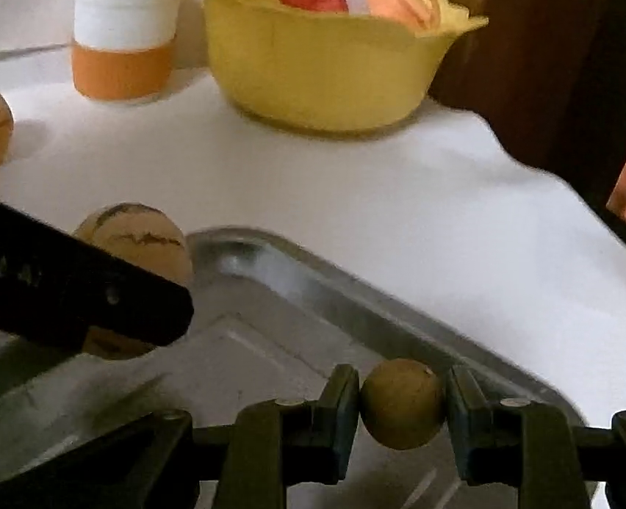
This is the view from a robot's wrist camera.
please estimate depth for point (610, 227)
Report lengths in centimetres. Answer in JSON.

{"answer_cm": 58.7}

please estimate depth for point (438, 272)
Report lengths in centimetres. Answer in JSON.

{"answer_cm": 28.8}

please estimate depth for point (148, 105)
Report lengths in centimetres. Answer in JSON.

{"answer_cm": 38.4}

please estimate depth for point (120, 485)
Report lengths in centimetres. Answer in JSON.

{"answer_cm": 6.8}

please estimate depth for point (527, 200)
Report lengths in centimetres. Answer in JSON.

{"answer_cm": 36.4}

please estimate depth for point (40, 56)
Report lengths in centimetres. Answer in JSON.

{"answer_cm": 37.6}

